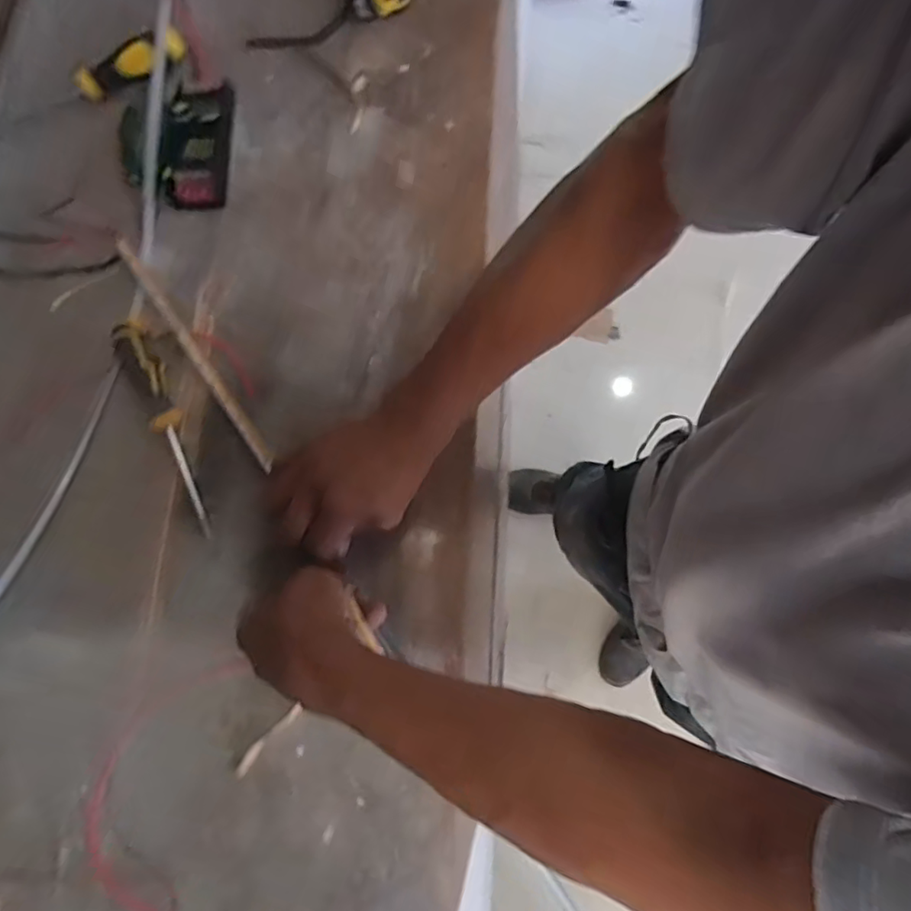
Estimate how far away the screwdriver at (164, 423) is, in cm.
49.5
